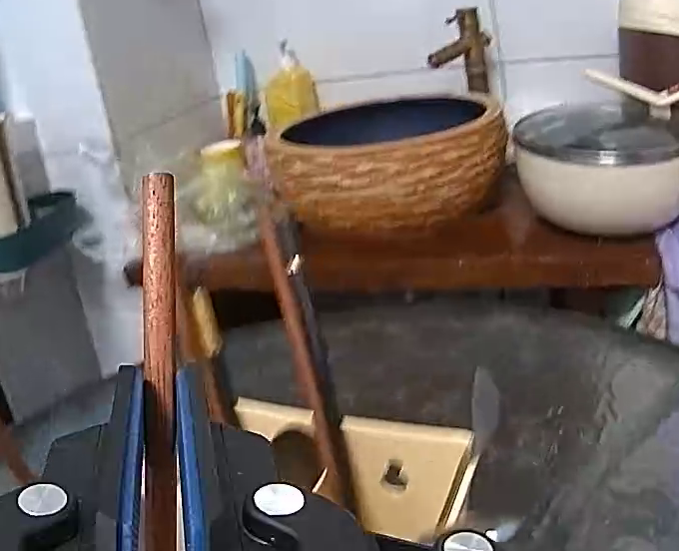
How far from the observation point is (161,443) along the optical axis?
0.365 feet

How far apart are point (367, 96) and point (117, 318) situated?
2.120 feet

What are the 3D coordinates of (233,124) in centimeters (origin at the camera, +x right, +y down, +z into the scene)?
(-21.0, -30.7, 120.9)

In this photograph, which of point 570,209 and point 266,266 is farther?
point 266,266

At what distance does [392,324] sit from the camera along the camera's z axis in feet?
2.22

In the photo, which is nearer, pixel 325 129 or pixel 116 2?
pixel 116 2

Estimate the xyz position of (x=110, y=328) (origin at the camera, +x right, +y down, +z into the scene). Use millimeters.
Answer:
(-422, 104, 1085)

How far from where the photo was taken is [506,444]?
0.48 metres

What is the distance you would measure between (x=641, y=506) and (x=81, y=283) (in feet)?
3.21

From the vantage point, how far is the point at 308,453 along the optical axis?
0.29 meters

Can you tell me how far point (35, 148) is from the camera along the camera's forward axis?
36.92 inches

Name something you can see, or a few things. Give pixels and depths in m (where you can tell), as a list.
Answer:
- round glass table [663, 499]
- spatula-like blade [482, 409]: 0.520 m

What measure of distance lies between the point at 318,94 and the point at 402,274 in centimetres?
55.0

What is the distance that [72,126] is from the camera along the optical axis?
0.91 m

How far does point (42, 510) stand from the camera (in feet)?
0.23

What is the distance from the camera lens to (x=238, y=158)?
3.617ft

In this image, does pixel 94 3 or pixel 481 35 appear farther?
pixel 481 35

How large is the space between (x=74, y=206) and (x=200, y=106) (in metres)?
0.37
